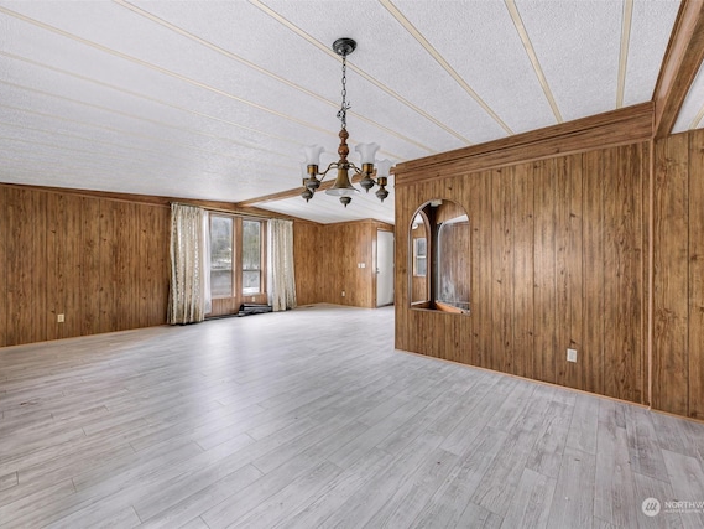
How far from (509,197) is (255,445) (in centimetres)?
321

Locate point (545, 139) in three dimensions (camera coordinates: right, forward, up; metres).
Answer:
(1.81, 3.12, 1.18)

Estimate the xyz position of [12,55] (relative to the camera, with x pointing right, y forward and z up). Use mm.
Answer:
(-1897, 1705, 1168)

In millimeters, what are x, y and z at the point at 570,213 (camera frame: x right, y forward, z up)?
(2011, 3060, 467)

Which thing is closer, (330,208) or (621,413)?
(621,413)

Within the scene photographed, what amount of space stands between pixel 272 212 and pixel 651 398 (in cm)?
703

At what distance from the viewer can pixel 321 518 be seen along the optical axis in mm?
1531

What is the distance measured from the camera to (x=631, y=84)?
2.28m

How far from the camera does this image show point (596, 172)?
2.94 meters

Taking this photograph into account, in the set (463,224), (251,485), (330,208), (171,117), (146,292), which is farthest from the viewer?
(330,208)

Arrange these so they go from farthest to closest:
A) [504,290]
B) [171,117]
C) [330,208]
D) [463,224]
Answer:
[330,208], [463,224], [504,290], [171,117]

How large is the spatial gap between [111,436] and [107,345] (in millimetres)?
2954

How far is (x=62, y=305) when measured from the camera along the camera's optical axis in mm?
4750

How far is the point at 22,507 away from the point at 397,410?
229 centimetres

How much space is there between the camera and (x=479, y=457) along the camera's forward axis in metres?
2.03

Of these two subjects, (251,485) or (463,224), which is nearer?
(251,485)

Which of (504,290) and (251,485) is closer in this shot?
(251,485)

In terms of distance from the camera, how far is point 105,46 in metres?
1.68

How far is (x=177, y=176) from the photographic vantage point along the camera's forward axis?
4374mm

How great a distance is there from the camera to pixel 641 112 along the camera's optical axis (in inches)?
105

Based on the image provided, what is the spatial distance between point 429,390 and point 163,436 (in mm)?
2201

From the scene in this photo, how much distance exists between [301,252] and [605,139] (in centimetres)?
666

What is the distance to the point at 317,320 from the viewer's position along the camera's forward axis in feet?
21.5
